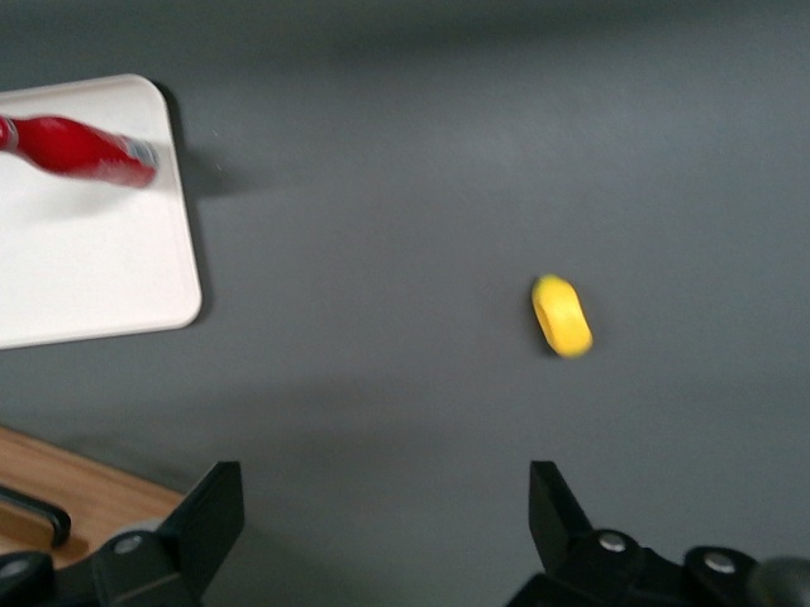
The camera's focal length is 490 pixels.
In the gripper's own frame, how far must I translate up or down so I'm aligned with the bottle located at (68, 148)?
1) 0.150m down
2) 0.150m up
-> 2
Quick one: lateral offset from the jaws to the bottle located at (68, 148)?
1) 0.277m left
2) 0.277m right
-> 1
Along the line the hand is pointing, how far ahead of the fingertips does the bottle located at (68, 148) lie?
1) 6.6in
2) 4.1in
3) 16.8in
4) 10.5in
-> 4
